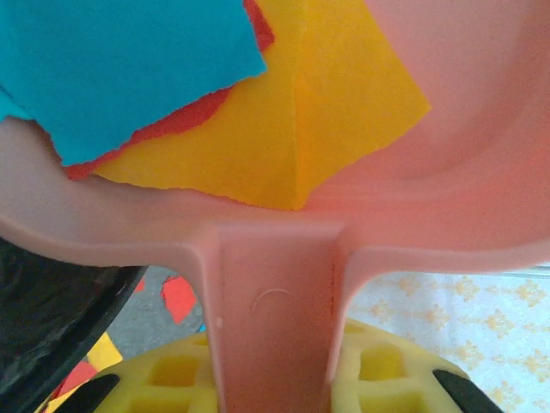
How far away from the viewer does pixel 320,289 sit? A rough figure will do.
6 cm.
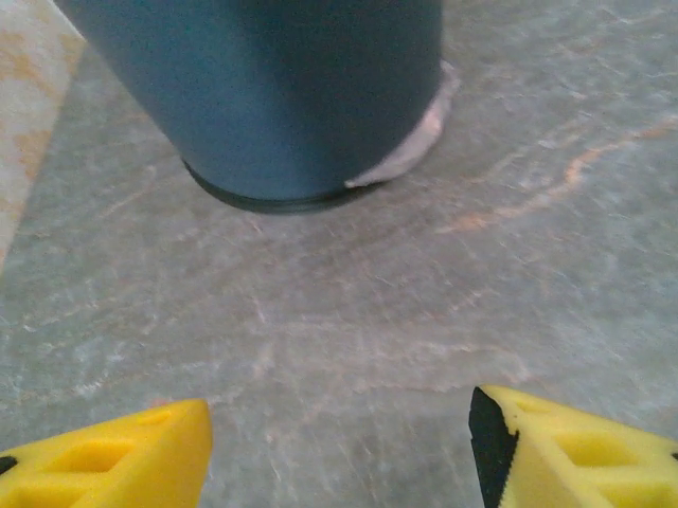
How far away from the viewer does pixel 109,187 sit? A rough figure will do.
36 cm.
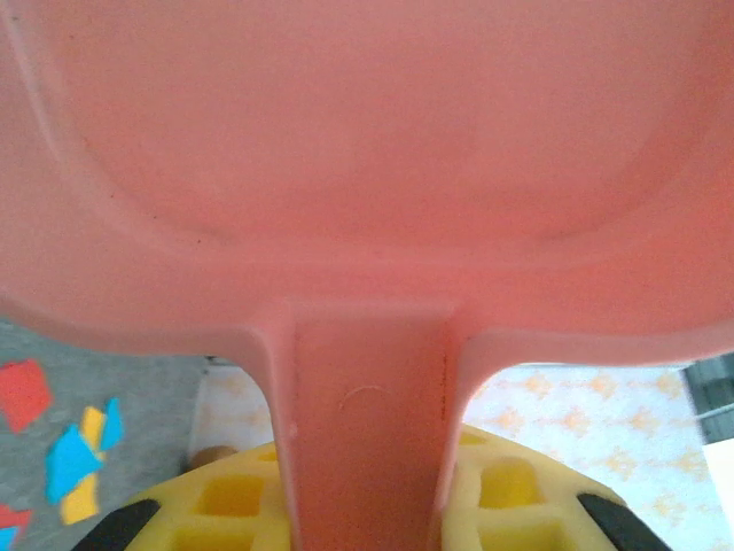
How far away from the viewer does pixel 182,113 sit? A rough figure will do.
8 cm.
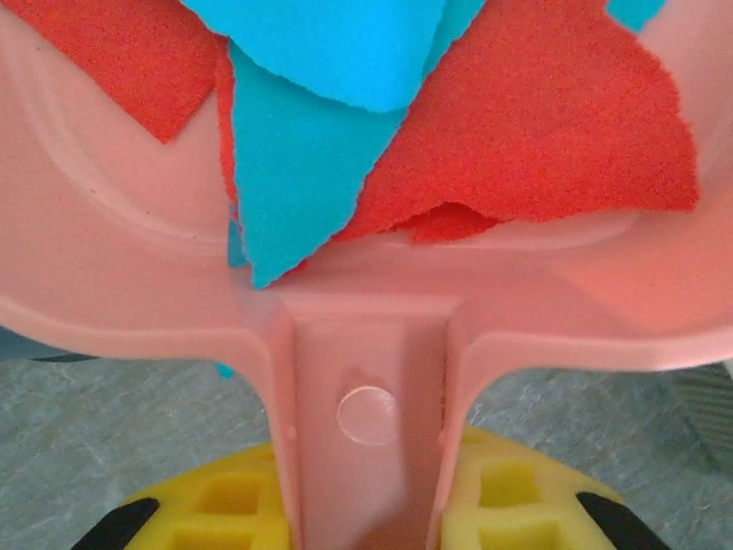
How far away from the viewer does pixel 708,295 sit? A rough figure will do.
6 cm.
